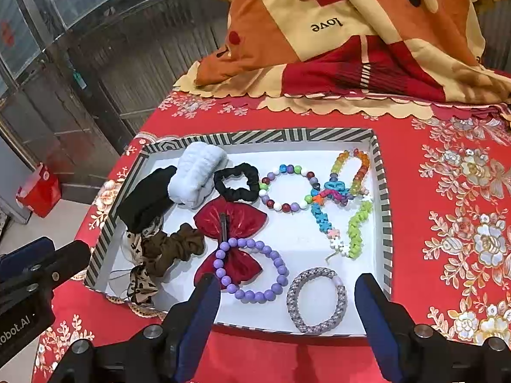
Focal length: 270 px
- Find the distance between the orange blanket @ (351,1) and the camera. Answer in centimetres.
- Roughly 35.2 centimetres.
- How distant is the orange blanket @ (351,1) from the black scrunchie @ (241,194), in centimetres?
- Roughly 39.5 centimetres.
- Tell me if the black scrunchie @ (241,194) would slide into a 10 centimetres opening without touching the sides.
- Yes.
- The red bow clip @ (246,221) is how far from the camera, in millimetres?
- Roughly 279 millimetres.
